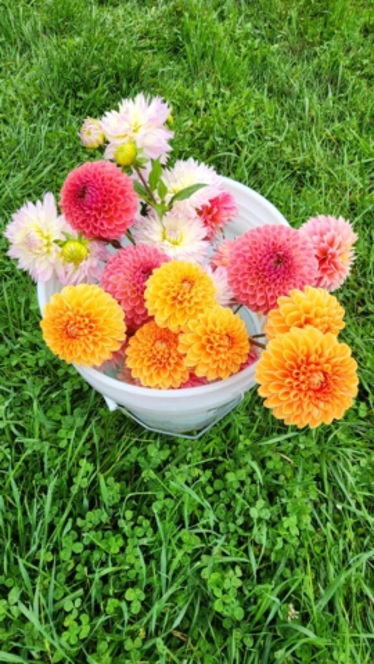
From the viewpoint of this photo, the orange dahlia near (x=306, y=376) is 95.8cm away.
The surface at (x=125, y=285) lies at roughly 105.4cm from the camera.
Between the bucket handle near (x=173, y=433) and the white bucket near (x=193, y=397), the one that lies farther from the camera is the bucket handle.
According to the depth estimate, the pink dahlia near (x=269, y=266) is 102.0cm from the camera.
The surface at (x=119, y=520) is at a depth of 125.1cm.
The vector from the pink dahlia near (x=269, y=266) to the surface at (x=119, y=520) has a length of 43.2cm.
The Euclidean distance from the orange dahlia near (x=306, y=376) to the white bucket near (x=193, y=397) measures 15.9cm.
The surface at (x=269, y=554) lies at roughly 124.7cm from the camera.
